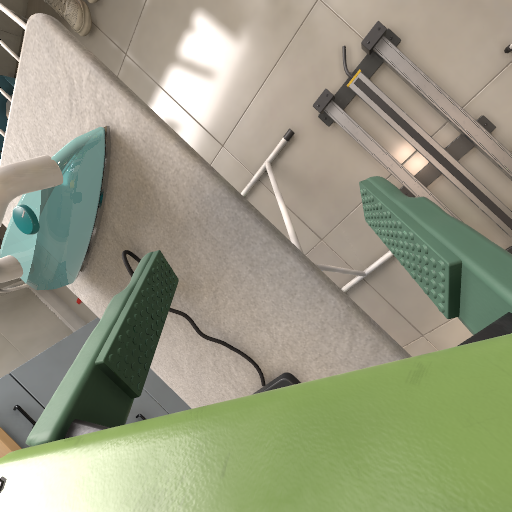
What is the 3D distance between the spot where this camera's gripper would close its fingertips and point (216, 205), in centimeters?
23.0

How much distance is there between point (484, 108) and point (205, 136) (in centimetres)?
102.4

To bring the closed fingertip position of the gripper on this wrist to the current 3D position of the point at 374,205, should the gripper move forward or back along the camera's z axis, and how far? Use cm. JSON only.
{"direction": "back", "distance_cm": 2.8}

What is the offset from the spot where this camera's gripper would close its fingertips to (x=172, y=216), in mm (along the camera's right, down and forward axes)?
(-119, -45, 247)

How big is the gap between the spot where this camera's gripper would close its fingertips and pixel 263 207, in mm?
1149

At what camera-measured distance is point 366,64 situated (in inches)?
37.68

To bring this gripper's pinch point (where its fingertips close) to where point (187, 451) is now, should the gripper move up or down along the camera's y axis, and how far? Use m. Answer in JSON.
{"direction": "down", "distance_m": 0.041}

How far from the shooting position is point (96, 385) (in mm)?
89

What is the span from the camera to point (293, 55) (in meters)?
1.033

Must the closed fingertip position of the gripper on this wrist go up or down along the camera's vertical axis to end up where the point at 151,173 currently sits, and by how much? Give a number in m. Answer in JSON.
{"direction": "up", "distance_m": 0.101}

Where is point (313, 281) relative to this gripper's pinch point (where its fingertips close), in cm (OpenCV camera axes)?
(6.9, 4.2, 20.5)

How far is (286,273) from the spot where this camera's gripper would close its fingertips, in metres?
0.220

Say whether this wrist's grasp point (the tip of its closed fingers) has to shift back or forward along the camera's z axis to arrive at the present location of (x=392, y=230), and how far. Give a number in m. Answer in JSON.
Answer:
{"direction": "back", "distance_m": 0.038}

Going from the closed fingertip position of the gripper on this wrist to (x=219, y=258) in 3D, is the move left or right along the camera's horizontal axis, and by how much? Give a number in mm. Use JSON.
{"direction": "left", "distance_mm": 53}

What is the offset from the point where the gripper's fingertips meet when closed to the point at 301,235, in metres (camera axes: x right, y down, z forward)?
(0.201, -0.081, 1.112)

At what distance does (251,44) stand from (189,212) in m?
1.018

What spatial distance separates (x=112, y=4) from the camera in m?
1.204

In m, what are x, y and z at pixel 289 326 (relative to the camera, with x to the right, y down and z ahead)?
(0.046, 0.097, 0.387)

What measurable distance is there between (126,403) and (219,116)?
1.288m

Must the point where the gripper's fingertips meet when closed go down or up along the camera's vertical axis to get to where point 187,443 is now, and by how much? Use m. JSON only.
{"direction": "down", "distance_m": 0.041}
